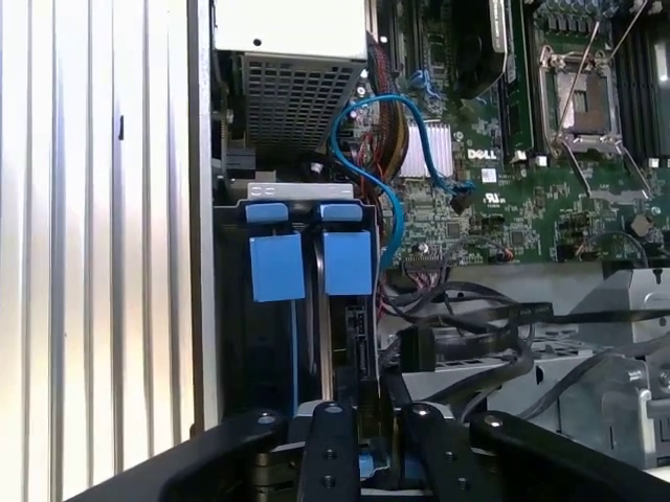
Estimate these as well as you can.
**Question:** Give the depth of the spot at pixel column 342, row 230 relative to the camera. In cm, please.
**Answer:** 17.7 cm.

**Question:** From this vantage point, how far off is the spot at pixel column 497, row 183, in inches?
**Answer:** 13.5 in.

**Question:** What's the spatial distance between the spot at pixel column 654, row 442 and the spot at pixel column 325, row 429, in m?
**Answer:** 0.183 m.

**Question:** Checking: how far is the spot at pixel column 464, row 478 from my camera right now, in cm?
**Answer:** 7.7 cm.

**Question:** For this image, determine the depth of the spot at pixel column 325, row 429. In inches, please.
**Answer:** 3.9 in.

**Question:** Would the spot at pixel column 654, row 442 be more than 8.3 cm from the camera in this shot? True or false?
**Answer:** True.

